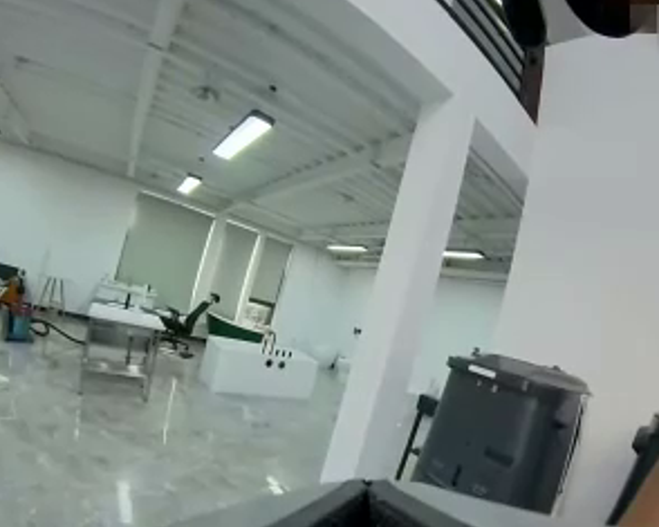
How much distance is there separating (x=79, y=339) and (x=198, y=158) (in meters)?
3.057

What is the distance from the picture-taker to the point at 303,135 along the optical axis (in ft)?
10.686

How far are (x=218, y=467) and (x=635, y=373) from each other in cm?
281.4

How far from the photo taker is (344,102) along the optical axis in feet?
8.399

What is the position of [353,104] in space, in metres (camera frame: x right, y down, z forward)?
(0.168, -1.232, 2.555)

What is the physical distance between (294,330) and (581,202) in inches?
170.62

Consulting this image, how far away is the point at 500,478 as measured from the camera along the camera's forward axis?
1.005 m

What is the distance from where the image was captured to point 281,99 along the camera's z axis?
108.00 inches

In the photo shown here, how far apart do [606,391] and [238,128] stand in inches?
123.39

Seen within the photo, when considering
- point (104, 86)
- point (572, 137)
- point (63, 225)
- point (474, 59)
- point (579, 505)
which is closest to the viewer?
point (579, 505)

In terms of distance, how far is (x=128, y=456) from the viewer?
6.497ft

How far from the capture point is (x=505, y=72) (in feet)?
7.751

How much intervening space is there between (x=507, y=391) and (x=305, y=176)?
3414 millimetres

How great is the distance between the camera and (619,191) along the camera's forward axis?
170.0cm

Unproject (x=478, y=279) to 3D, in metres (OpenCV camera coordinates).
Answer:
(2.249, 0.197, 4.857)

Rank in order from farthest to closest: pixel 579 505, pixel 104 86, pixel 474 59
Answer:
pixel 104 86, pixel 474 59, pixel 579 505

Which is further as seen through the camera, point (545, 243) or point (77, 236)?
point (77, 236)

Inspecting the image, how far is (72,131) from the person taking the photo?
13.605ft

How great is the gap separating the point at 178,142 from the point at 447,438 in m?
4.349

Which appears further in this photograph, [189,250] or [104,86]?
[189,250]

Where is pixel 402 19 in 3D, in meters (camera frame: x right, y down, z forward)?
(0.331, -1.209, 1.501)

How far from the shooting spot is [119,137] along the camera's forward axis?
4169 millimetres

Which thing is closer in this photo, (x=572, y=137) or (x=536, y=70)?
(x=572, y=137)
